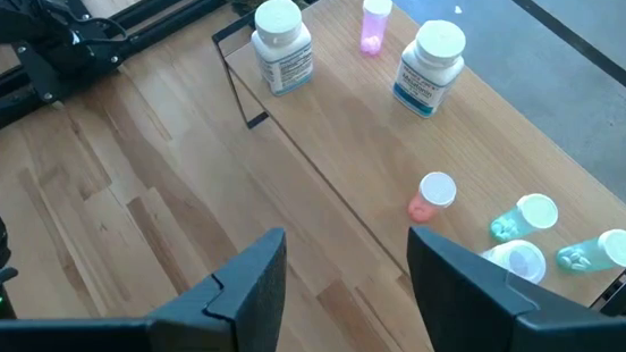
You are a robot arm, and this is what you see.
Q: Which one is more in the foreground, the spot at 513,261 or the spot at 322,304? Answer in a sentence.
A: The spot at 513,261 is nearer the lens.
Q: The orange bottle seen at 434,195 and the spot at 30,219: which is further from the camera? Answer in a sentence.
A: That's the spot at 30,219.
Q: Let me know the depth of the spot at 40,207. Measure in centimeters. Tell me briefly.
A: Somewhere near 49.6 cm.
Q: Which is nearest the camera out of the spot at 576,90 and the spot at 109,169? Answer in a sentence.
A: That would be the spot at 109,169.
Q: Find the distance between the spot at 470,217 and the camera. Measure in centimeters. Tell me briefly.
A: 32.7 cm from the camera.
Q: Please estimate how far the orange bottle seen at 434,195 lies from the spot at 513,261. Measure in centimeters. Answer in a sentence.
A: It comes to 6.8 cm.
